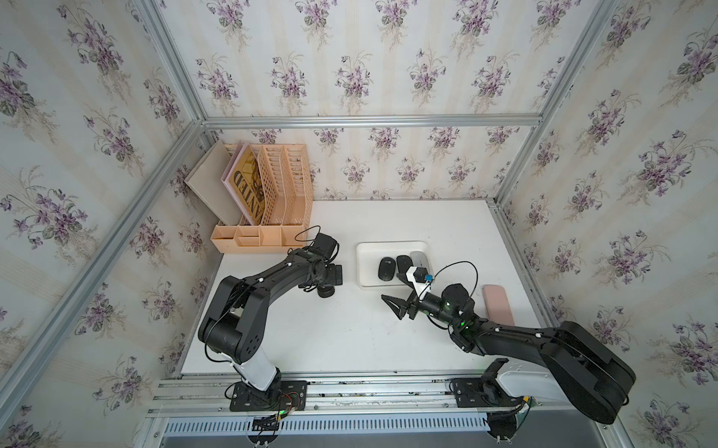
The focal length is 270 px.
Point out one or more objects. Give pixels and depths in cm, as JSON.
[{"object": "peach desk file organizer", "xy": [259, 197], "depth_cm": 106.6}, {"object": "yellow cover book", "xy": [244, 180], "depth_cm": 96.6}]
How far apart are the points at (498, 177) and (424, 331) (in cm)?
75.7
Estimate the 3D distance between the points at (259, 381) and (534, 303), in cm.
89.3
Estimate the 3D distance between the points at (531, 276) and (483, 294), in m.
0.250
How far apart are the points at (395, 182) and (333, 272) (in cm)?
54.7
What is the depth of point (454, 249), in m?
1.071
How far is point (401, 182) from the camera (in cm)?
121.1
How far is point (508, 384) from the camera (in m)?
0.618
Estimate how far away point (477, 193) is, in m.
1.261
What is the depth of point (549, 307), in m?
0.965
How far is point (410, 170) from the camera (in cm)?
117.3
